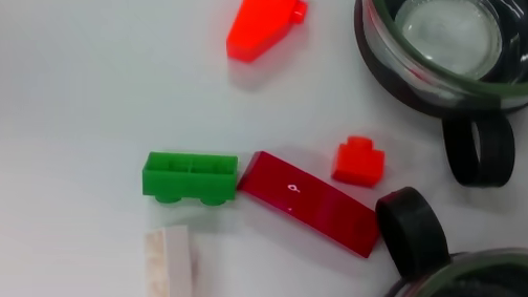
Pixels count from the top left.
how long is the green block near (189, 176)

Around 3.1 centimetres

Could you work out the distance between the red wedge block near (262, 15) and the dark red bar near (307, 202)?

Around 6.8 centimetres

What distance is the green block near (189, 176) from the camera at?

Around 20.9 centimetres

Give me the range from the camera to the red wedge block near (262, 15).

Around 23.0 centimetres

